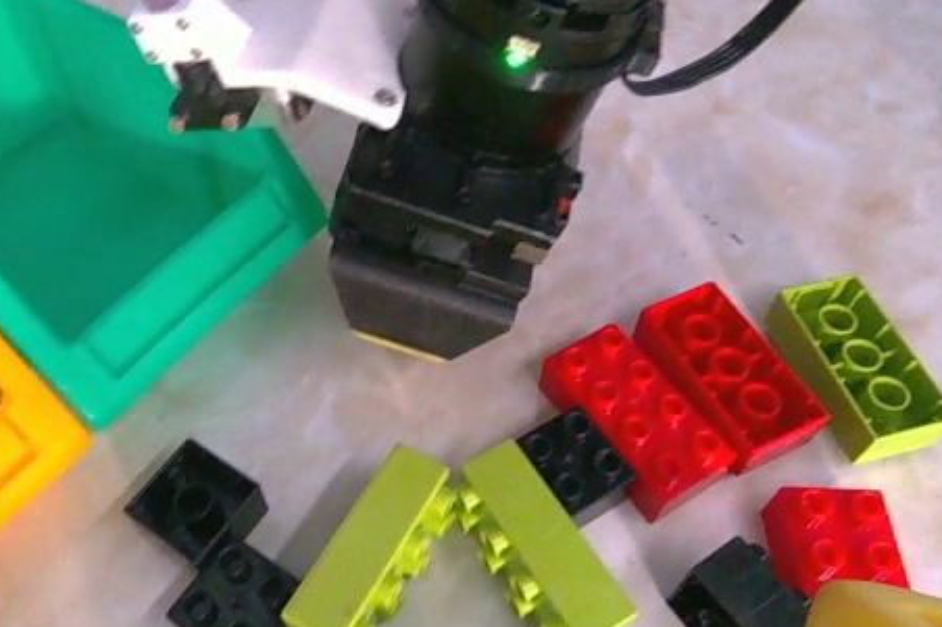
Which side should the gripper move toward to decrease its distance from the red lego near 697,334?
right
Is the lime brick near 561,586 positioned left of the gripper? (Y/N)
N
